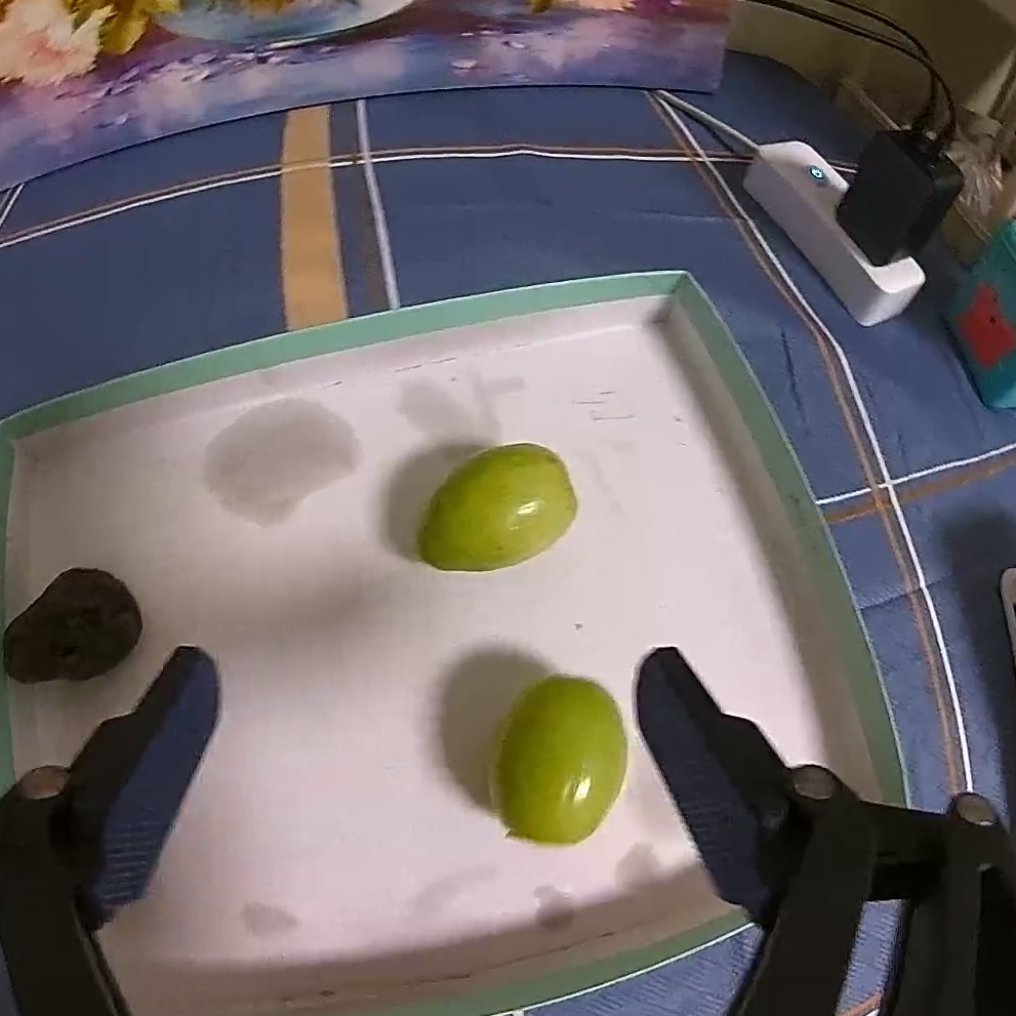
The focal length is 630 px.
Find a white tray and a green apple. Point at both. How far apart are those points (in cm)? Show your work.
White tray: pixel (336, 887), depth ≈ 16.7 cm
Green apple: pixel (502, 508), depth ≈ 18.5 cm
Gap across the image ≈ 12.9 cm
Depth gap = 18.5 - 16.7 = 1.8 cm
Distance = sqrt(gap across the image^2 + depth gap^2) = sqrt(12.9^2 + 1.8^2) = 13.0 cm
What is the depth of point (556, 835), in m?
0.15
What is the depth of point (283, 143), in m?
0.32
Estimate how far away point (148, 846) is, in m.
0.07
